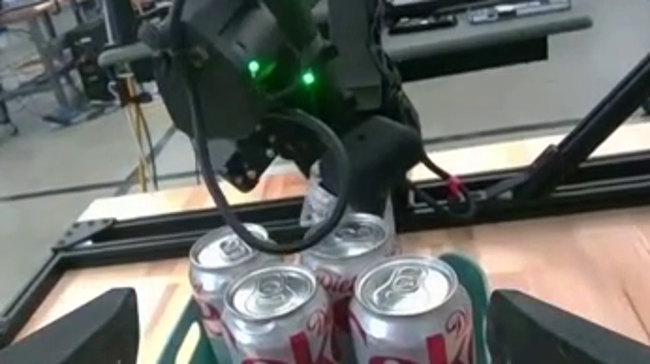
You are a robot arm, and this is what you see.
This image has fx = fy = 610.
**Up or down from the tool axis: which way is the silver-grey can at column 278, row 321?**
Shift down.

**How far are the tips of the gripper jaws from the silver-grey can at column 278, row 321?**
The silver-grey can at column 278, row 321 is 0.220 meters away.

